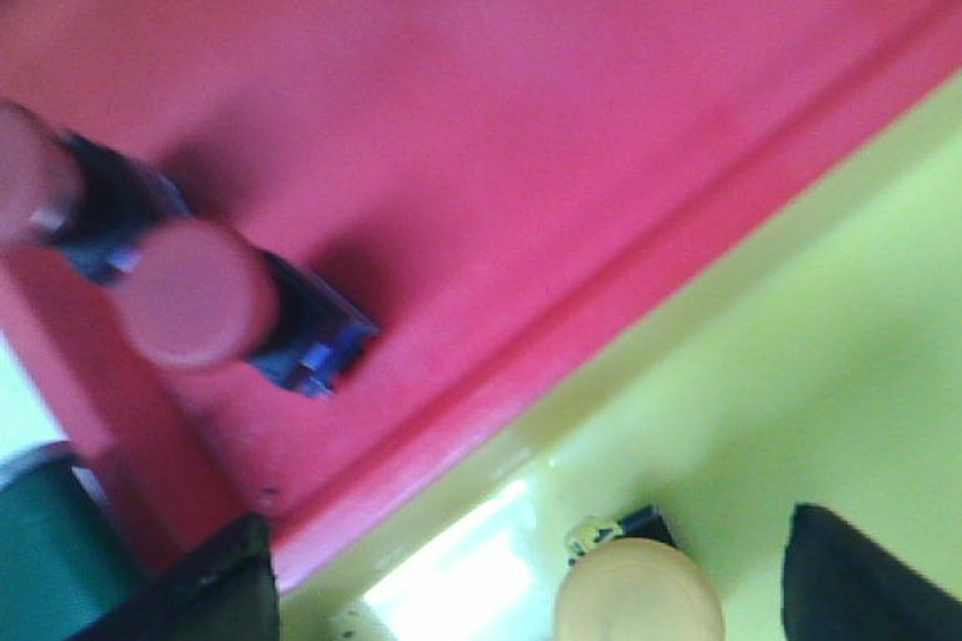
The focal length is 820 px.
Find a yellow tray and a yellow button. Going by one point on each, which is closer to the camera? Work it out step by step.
Yellow tray: at (899, 318), depth ≈ 25.1 cm
Yellow button: at (639, 623), depth ≈ 18.2 cm
Comparison: 18.2 < 25.1
Closer to the camera: yellow button
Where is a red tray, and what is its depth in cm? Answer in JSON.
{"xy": [500, 154], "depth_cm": 27.5}
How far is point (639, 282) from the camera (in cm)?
23.3
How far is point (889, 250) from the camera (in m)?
0.253
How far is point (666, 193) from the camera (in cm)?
26.5
